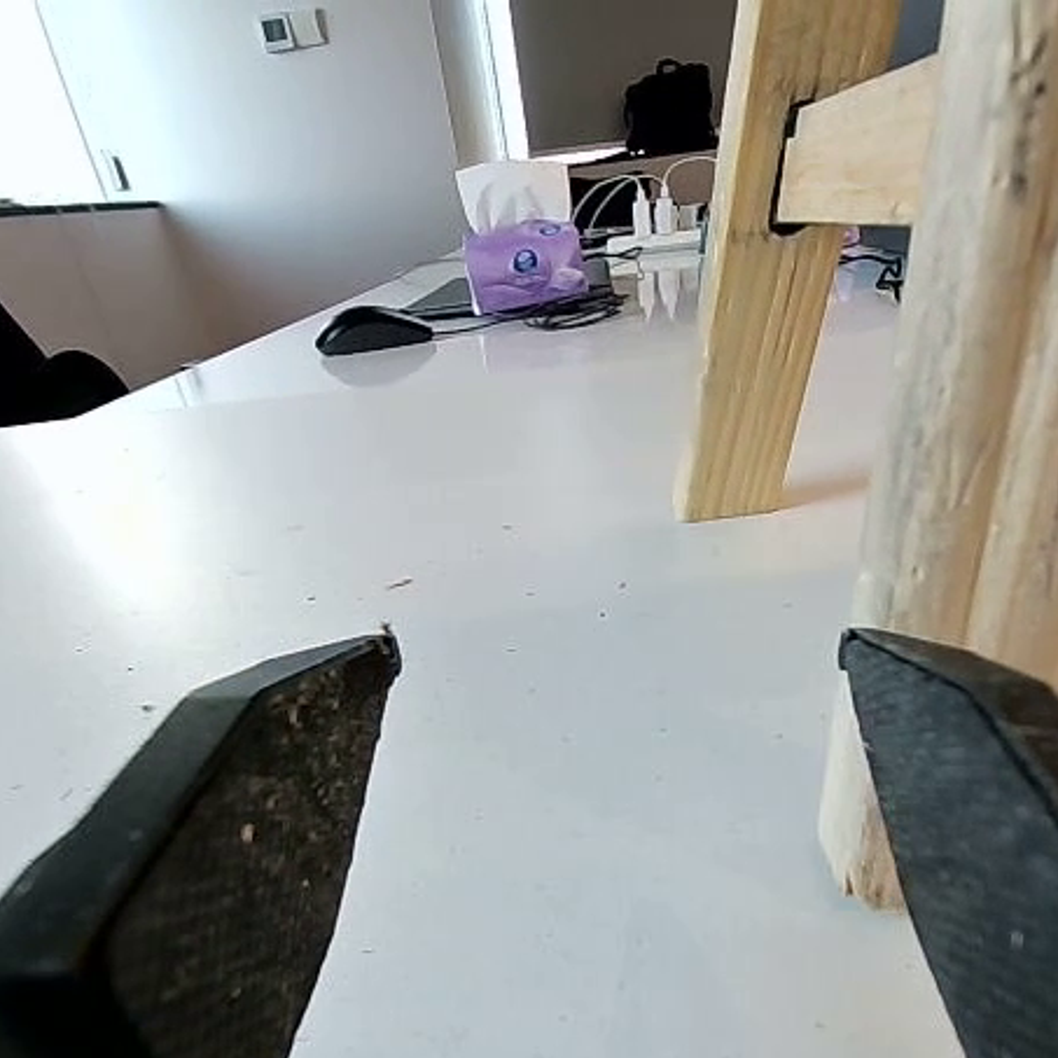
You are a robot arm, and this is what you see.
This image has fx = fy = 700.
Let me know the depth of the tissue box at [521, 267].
73.5 centimeters
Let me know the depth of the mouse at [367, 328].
73.7 centimeters
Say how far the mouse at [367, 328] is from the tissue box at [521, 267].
17.2 centimeters
